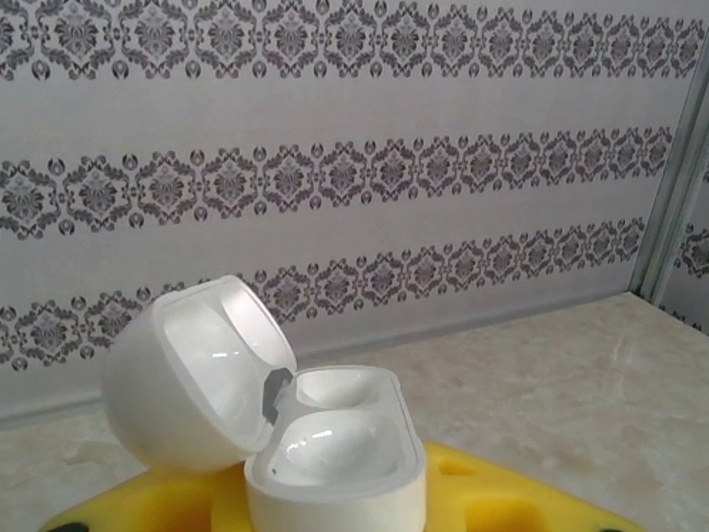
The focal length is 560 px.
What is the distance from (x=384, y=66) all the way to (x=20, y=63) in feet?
1.055

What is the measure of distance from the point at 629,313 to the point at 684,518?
0.357 m

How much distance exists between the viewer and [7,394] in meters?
0.528

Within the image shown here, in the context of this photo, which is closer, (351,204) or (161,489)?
(161,489)

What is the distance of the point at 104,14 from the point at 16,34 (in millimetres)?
67

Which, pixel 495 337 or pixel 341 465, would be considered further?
pixel 495 337

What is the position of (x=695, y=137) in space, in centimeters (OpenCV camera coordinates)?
(46.5, -17.5, 77.1)

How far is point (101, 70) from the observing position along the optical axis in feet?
1.484

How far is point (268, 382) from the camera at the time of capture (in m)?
0.084

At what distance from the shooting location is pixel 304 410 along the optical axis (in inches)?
3.16

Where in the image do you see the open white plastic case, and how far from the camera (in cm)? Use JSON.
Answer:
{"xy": [327, 465], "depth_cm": 7.2}

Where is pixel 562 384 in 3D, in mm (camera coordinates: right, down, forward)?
(230, 131, 625)

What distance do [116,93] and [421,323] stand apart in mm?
445

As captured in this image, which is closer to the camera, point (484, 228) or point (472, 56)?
point (472, 56)

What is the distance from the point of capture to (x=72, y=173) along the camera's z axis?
18.69 inches

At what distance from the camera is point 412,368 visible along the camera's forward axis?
634 mm

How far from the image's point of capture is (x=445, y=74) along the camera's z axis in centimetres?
59.1

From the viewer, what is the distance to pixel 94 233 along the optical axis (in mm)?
504
